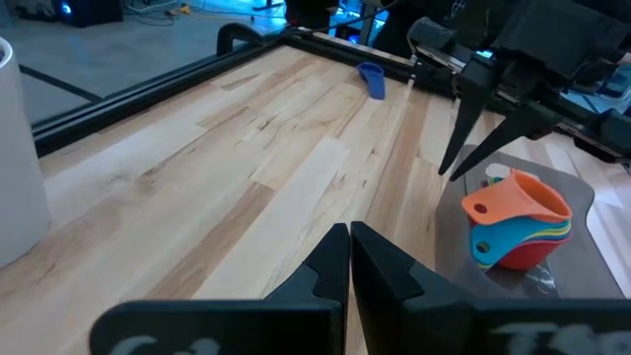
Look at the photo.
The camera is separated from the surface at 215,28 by 3.423 m.
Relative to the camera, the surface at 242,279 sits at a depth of 0.262 m.
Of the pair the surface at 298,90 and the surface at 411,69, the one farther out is the surface at 411,69.
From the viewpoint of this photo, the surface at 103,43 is 2.612 m away.
